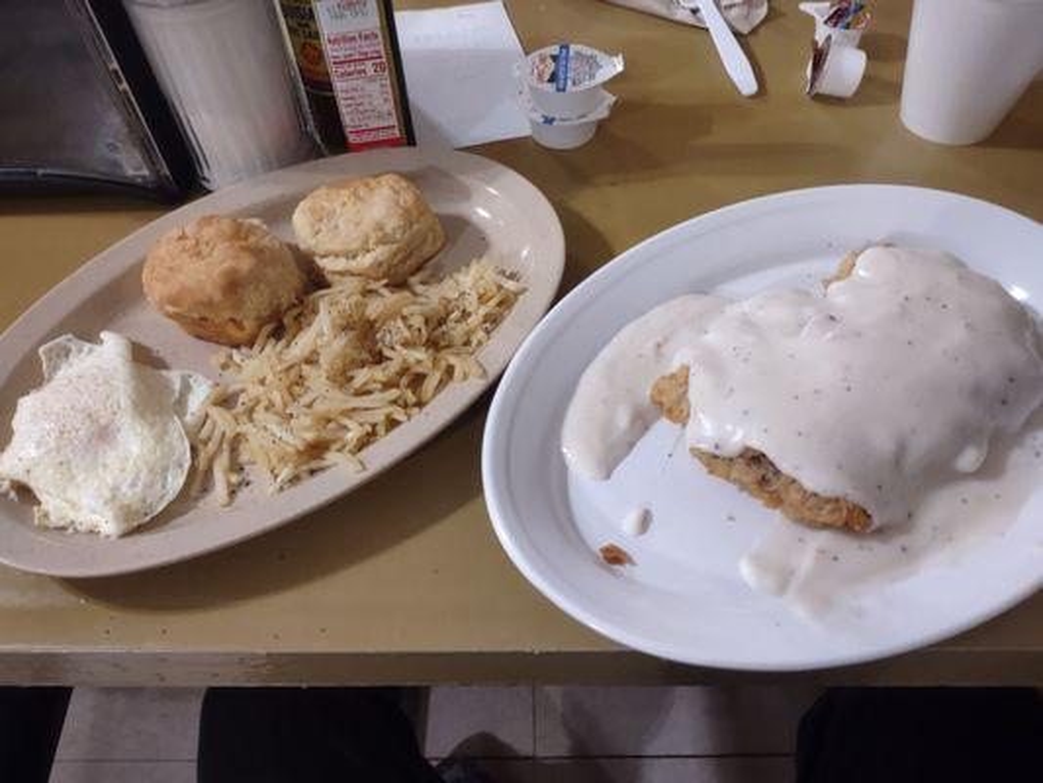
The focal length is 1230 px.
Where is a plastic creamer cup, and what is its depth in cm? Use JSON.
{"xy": [568, 79], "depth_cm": 60.4}
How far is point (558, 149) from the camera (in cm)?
62.1
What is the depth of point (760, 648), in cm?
41.6
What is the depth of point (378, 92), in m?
0.583
